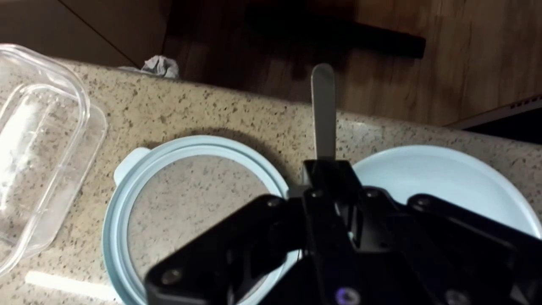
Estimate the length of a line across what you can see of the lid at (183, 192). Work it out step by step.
True size ≈ 16.6 cm
Opposite edges: (104, 254), (244, 145)
Size in pixels = √((244 − 104)² + (254 − 145)²) = 177 px
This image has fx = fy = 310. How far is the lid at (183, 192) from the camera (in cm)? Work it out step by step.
Distance = focal length × true size / size in pixels = 310 × 16.6 / 177 = 29.1 cm
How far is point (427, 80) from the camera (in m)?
1.143
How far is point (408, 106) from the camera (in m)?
1.140
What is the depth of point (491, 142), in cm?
31.6
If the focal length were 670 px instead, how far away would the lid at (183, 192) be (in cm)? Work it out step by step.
Distance = focal length × true size / size in pixels = 670 × 16.6 / 177 = 62.8 cm
